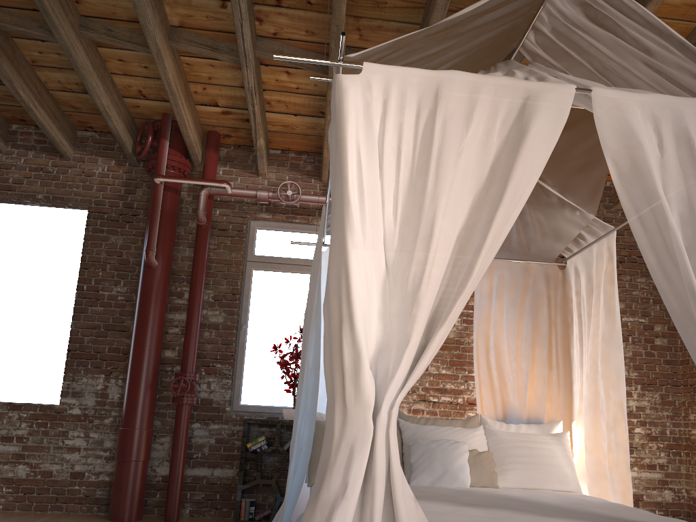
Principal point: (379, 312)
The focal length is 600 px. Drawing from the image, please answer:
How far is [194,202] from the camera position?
554 cm

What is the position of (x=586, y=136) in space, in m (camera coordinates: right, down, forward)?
(1.20, -1.02, 3.47)

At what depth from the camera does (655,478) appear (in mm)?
5584

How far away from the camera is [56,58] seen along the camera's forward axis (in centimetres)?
449

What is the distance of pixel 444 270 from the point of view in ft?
6.74

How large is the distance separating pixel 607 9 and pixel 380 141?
1.16 meters

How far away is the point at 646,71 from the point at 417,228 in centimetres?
135

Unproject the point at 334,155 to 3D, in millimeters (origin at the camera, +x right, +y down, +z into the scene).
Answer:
(-165, -581, 2222)

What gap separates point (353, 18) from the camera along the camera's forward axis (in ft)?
13.0

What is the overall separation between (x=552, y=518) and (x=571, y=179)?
2065 mm

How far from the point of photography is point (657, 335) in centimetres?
583

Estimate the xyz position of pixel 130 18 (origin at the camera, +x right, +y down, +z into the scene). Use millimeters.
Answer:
(-1675, -1984, 4043)

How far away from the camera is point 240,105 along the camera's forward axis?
500 centimetres

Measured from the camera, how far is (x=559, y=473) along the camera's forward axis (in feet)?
12.6

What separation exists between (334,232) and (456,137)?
1.76 ft

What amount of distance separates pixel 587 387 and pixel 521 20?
2.25 m

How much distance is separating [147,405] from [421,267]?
3.67 m

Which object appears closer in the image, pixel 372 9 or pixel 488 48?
pixel 488 48

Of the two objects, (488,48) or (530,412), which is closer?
(488,48)

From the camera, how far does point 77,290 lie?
17.3 feet

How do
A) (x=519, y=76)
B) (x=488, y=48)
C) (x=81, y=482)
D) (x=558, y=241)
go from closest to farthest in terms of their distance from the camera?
1. (x=519, y=76)
2. (x=488, y=48)
3. (x=558, y=241)
4. (x=81, y=482)

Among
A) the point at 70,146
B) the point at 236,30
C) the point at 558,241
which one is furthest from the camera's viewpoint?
the point at 70,146

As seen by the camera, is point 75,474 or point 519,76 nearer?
point 519,76
